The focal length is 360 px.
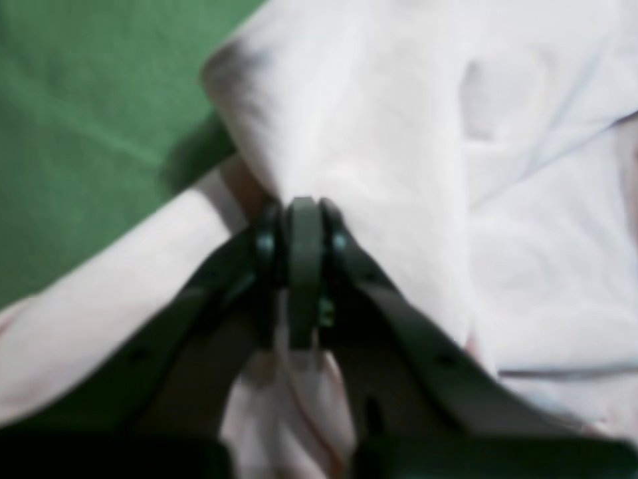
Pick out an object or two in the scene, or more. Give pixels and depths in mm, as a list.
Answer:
- t-shirt (391,133): 147 mm

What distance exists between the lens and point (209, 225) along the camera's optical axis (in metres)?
0.123

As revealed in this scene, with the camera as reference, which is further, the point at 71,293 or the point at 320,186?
the point at 320,186

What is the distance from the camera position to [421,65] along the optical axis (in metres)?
0.153

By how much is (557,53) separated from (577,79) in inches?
0.73

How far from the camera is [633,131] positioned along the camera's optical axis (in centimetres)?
24.0

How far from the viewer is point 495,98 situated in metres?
0.176

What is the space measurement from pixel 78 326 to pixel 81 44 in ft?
0.282

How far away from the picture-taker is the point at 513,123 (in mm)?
181

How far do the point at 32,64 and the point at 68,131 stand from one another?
0.068 feet

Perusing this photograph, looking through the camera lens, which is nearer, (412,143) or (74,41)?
(74,41)

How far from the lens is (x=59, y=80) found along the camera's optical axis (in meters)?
0.102

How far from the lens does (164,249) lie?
4.55 inches

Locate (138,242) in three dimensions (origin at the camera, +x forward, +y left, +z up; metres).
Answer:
(0.112, 0.058, -0.001)

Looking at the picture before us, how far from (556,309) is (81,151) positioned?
22.5 centimetres

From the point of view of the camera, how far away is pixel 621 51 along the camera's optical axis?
230mm

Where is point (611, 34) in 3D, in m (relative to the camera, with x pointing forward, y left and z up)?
(0.225, -0.172, 0.121)

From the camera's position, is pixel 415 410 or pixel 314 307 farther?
pixel 314 307
